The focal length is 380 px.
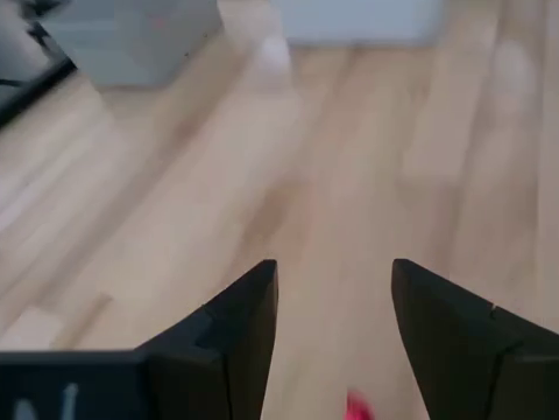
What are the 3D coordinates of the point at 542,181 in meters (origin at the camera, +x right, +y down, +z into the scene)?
(0.188, -0.021, 0.257)

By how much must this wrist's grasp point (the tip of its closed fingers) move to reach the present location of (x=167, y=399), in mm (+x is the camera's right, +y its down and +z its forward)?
(-29, 0, -68)

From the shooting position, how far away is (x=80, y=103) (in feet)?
1.609

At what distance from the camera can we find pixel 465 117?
0.318 m

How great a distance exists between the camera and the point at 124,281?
280mm

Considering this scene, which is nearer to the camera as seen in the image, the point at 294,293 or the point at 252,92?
the point at 294,293

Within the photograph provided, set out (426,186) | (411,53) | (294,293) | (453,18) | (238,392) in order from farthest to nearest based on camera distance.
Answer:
(453,18) > (411,53) > (426,186) > (294,293) > (238,392)

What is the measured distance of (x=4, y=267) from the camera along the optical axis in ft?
1.043

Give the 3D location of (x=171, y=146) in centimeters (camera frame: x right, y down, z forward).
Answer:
(-10.6, -6.3, 38.3)

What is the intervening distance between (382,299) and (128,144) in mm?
307

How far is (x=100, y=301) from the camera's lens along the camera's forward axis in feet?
0.895

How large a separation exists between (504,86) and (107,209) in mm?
375

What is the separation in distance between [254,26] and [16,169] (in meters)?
0.344

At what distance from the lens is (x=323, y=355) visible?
21.2 centimetres

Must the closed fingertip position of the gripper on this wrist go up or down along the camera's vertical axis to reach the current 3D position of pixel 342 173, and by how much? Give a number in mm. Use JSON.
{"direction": "up", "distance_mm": 50}

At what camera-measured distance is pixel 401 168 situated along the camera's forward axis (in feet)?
0.967

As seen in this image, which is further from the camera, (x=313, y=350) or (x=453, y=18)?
(x=453, y=18)

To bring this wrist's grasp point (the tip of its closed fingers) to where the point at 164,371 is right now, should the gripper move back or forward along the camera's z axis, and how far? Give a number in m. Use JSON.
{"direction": "back", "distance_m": 0.068}

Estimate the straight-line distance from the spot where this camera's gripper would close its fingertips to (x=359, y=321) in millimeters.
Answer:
125

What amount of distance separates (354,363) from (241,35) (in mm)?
459

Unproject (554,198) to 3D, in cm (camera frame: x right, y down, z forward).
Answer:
(18.9, -0.8, 24.5)

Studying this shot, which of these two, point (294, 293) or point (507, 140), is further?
point (507, 140)

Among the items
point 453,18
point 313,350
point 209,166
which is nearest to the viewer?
point 313,350

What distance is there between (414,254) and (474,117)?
0.154m

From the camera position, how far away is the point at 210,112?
409 mm

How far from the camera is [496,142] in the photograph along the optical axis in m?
0.290

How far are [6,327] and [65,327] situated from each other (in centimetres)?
4.8
